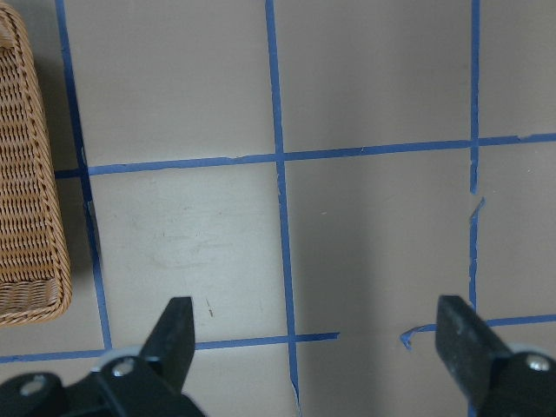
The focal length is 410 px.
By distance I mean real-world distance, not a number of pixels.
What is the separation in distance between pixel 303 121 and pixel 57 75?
11.42 inches

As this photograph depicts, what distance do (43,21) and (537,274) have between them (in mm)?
677

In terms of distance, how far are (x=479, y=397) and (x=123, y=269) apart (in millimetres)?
476

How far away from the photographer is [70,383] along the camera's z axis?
53.6 centimetres

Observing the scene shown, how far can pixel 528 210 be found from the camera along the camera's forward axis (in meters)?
0.512

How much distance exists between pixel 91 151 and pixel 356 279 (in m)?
0.361

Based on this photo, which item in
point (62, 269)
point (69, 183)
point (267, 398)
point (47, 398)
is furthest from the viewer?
point (267, 398)

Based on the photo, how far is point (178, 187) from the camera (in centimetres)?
49.5

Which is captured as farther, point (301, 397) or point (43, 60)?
point (301, 397)

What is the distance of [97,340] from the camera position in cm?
52.6

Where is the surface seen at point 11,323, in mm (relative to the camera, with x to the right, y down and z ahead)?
(-307, 131, 454)

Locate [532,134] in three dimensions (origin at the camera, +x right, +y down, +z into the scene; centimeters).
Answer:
(30.3, -8.9, 49.5)

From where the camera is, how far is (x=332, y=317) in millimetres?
529

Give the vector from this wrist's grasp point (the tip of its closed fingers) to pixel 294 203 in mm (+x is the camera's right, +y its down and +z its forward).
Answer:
(0, -43, 343)

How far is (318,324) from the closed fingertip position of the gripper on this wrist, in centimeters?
39.0

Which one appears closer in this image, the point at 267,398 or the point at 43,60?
the point at 43,60

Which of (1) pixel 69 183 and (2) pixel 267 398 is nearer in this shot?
(1) pixel 69 183

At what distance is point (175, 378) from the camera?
4.74 inches

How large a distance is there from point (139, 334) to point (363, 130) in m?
0.384

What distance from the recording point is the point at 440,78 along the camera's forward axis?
0.481m

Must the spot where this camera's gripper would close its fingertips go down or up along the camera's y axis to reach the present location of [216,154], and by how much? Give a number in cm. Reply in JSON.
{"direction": "up", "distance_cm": 10.2}

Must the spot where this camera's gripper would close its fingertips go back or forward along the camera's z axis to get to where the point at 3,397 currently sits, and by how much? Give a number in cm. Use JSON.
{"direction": "back", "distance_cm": 7.0}

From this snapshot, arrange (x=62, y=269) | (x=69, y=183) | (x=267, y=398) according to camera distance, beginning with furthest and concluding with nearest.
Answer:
1. (x=267, y=398)
2. (x=69, y=183)
3. (x=62, y=269)

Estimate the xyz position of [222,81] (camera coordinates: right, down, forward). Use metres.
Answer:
(-0.073, -0.147, 0.475)

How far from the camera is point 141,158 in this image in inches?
19.21

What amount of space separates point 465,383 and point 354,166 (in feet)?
1.280

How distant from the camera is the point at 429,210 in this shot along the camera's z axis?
50.8cm
